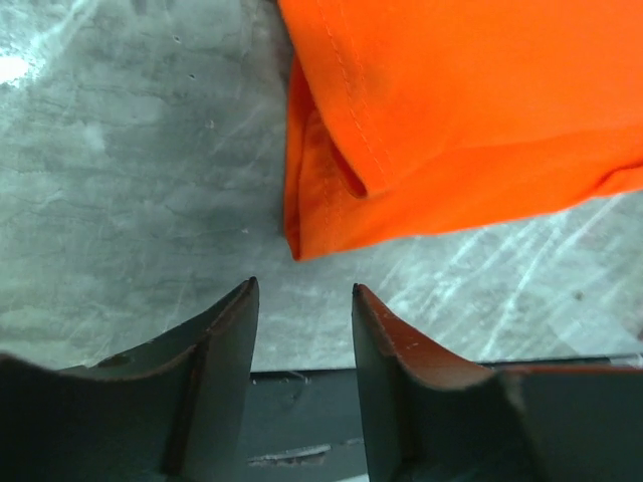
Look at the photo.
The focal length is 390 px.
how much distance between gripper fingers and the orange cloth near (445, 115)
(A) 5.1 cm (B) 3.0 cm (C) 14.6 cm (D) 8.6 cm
(D) 8.6 cm
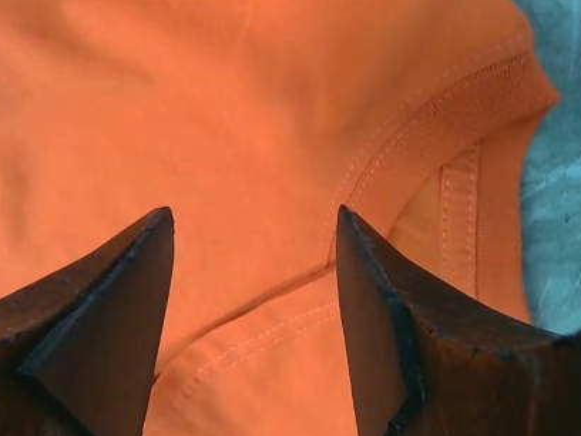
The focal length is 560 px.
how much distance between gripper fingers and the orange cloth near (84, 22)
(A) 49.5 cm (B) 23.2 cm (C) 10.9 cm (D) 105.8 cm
(C) 10.9 cm
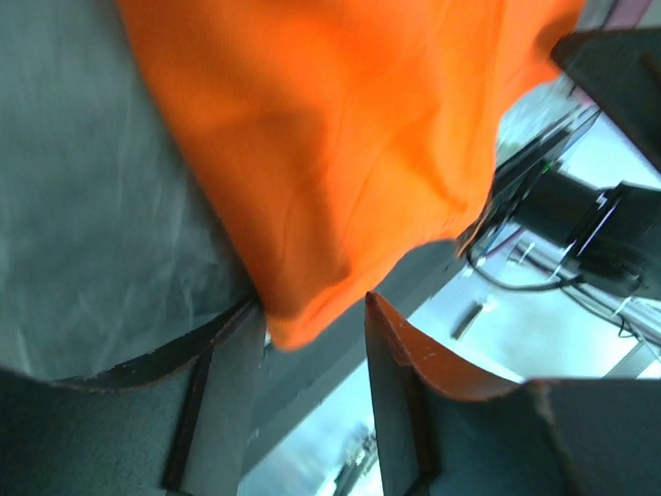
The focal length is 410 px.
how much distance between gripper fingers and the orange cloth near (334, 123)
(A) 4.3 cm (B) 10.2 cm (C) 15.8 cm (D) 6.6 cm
(D) 6.6 cm
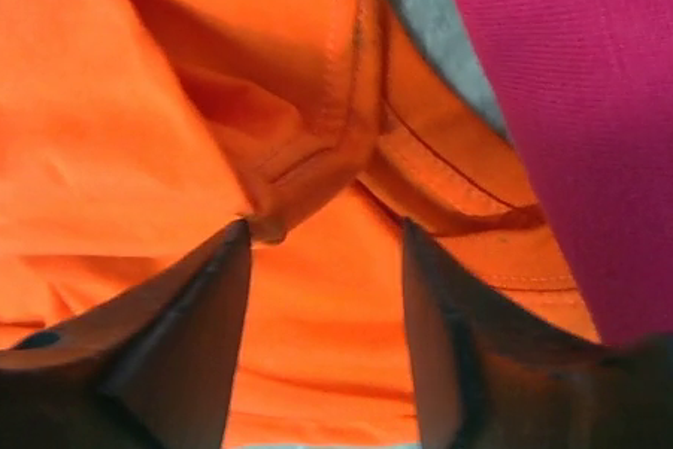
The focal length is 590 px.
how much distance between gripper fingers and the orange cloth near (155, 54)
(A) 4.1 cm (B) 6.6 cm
(B) 6.6 cm
